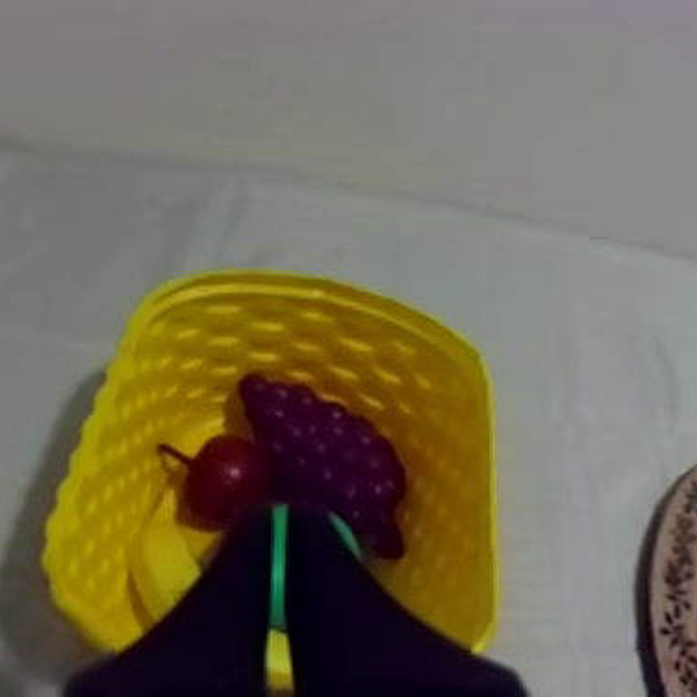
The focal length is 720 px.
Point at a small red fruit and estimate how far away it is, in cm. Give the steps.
Pixel: (227, 473)
Endpoints: (184, 490), (260, 455)
Size in pixels = √((260 - 184)² + (490 - 455)²) = 84 px
Actual size ≈ 4.6 cm
Distance = focal length × actual size / size in pixels = 720 × 4.6 / 84 = 39.4 cm
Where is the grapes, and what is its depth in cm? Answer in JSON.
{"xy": [323, 453], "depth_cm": 39.9}
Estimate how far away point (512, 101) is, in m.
0.558
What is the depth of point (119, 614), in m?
0.324
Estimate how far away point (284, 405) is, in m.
0.417
